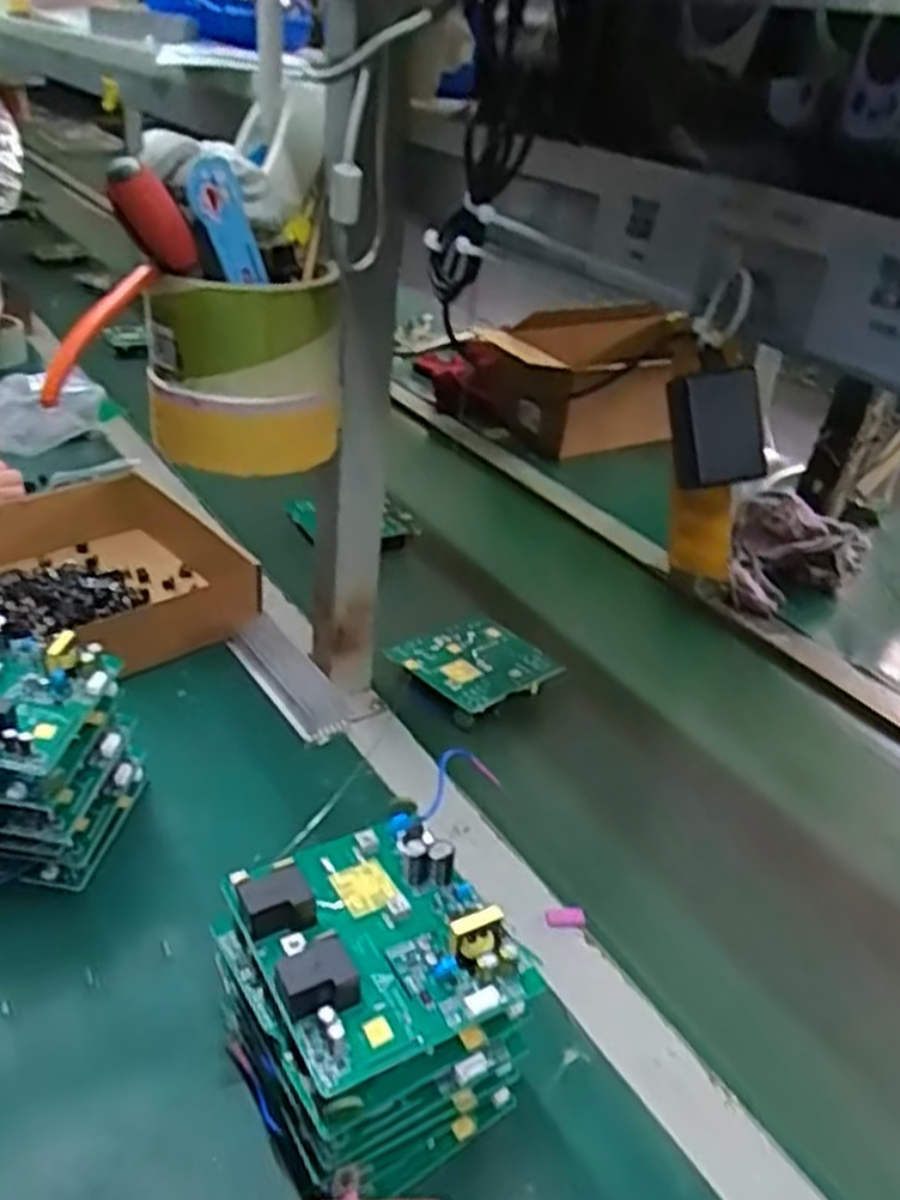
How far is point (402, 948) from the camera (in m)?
0.43
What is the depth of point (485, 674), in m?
0.83
